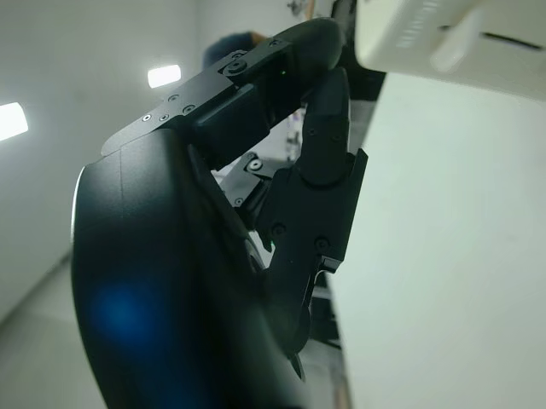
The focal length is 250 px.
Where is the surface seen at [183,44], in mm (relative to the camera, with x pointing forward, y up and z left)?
(3269, 1982, 1067)

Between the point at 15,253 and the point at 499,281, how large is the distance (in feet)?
10.15

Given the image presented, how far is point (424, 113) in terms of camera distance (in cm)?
38.5

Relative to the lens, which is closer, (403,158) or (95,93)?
(403,158)

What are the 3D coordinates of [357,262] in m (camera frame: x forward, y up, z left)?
(0.604, -0.153, -0.218)

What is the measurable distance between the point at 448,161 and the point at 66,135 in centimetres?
293.8

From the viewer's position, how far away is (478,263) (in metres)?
0.27

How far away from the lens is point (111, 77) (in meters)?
2.57

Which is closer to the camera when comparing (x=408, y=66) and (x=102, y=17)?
(x=408, y=66)

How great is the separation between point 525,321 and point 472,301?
0.06 meters

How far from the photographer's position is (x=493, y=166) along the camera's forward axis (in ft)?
0.86

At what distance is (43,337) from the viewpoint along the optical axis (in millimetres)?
2063

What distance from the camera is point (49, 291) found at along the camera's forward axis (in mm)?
2368

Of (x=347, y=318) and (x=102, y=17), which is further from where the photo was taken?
(x=102, y=17)

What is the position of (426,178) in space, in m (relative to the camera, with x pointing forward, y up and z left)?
(0.367, 0.028, -0.233)

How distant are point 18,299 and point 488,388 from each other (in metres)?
3.25

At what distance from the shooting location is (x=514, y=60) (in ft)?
0.51

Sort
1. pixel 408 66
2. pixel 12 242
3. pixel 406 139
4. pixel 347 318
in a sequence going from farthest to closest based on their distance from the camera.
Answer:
pixel 12 242 > pixel 347 318 > pixel 406 139 > pixel 408 66

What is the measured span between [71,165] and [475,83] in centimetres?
302.8

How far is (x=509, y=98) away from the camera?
9.70 inches

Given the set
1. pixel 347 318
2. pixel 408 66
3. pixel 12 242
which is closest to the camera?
pixel 408 66

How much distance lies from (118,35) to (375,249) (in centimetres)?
318.4

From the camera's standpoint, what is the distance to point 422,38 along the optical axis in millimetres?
154
